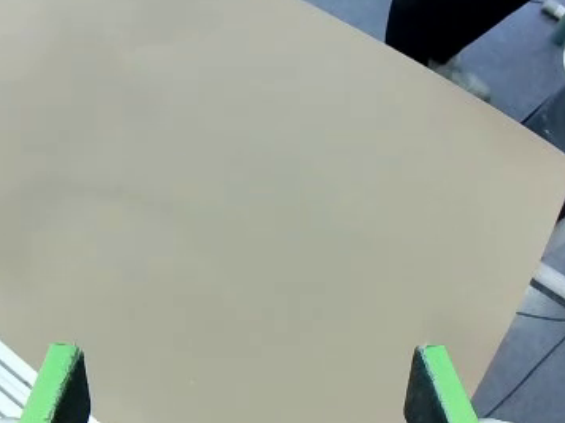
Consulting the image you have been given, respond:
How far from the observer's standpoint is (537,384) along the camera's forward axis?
1.479 metres

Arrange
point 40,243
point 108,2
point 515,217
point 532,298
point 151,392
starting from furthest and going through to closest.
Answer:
point 532,298 → point 108,2 → point 515,217 → point 40,243 → point 151,392

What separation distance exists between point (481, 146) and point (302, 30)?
286 millimetres

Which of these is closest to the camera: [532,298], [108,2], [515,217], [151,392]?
[151,392]

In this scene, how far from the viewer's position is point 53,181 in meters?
0.667

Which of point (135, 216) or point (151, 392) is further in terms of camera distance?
point (135, 216)

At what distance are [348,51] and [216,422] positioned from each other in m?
0.497

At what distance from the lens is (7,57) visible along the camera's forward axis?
72.3 centimetres

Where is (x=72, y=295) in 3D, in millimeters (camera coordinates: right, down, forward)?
(-239, 97, 623)

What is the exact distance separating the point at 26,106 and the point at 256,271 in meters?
0.373

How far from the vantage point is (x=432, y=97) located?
736mm

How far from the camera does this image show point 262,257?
2.137 ft

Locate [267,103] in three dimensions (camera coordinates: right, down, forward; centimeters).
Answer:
(-1.8, -13.6, 71.6)

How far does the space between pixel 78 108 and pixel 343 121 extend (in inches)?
13.37

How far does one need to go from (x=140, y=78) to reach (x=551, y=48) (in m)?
1.672

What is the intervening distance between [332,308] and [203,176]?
0.215 meters

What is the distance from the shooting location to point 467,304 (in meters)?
0.647

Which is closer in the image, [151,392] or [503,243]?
[151,392]

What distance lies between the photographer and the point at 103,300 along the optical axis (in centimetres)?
62.4

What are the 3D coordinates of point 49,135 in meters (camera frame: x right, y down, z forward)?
(-0.294, -0.096, 0.686)

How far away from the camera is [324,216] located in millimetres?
672

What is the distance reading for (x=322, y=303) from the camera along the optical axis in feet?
2.095
